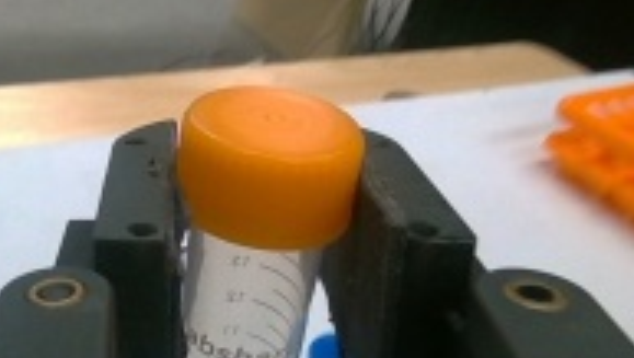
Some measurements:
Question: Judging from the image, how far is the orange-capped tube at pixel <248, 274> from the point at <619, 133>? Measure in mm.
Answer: 410mm

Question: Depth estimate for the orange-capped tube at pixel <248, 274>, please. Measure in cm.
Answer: 9.5cm

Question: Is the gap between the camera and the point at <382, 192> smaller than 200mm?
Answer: yep

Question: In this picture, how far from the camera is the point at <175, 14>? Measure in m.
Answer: 2.328m

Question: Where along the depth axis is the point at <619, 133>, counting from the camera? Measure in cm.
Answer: 46.0cm

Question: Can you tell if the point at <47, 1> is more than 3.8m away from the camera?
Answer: nope

